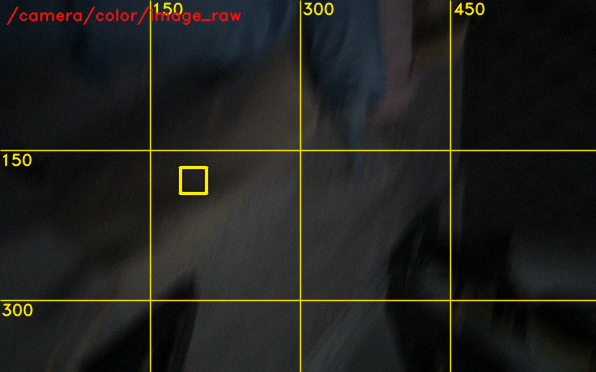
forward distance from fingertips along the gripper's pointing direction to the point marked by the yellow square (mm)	41
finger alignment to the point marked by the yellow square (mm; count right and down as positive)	(-56, -34)
